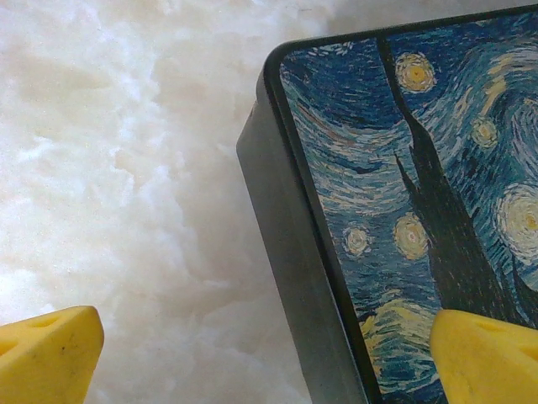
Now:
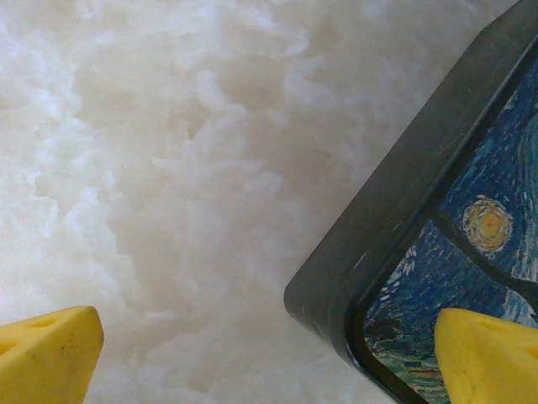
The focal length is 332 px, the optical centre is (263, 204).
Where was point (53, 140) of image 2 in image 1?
[132, 120]
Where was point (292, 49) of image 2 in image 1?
hidden
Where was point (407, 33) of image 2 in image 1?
hidden
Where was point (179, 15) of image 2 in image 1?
[248, 19]
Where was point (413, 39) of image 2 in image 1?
hidden
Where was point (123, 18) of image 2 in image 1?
[199, 16]
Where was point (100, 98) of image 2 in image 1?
[175, 86]
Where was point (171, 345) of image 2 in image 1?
[225, 311]
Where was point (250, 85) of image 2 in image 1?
hidden
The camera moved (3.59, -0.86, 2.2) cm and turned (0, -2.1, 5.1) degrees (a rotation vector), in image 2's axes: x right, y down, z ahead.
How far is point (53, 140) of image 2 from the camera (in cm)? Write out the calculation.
Same point in image 1: (132, 120)
Lens distortion: small
Corrected for the turn = (132, 120) rotated by (0, 2.1, -5.1) degrees = (139, 132)
Shift in x = 139 - 53 = 86 px
Pixels from centre = 139 - 263 = -124 px
Depth = (focal length * move right - pixels from centre * move ahead) / shift = (332 * 3.59 - (-124) * 2.2) / 86 = (1191.88 - (-272.8)) / 86 = 1464.68 / 86 = 17.0 cm
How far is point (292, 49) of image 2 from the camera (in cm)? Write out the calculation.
Same point in image 1: hidden, so can't triangulate
Depth by eye ~ 19.7 cm
